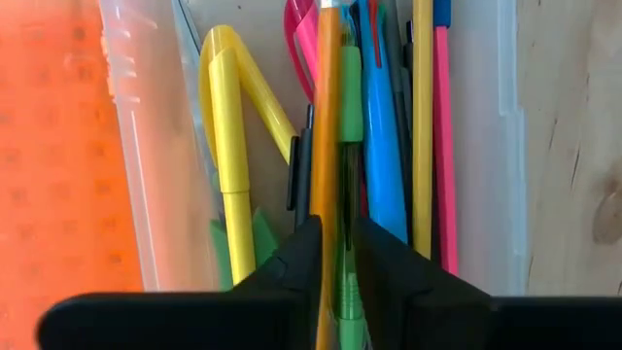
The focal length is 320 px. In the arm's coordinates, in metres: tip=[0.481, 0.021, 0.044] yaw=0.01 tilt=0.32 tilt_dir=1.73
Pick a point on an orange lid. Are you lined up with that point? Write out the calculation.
Orange lid: at (58, 146)
Going straight down, the gripper lands at: (341, 230)
Error right in the image ≈ -0.124 m
Error up in the image ≈ 0.032 m
Image right, in the arm's axes = (cos(yaw), sin(yaw)) = (cos(0.01), sin(0.01)) = (1.000, 0.010)
Image up, in the arm's axes = (-sin(yaw), cos(yaw)) = (-0.010, 1.000)
Move = error right × image right + error up × image up = -0.124 × (1.000, 0.010) + 0.032 × (-0.010, 1.000) = (-0.124, 0.031) m
Goal = tip + move = (0.481, 0.021) + (-0.124, 0.031) = (0.357, 0.052) m
Length of the move = √((-0.124)² + 0.031²) = 0.128 m
Lined up (within 0.02 m)? 0.128 ≥ 0.02, so no
